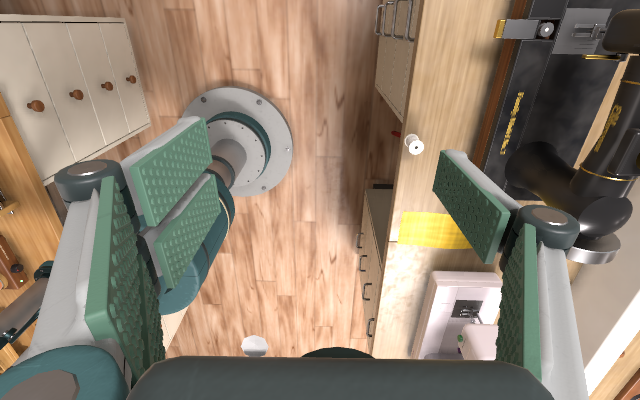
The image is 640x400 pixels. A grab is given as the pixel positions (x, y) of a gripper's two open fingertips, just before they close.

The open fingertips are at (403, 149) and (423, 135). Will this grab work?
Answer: Yes

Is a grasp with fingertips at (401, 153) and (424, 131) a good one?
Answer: Yes

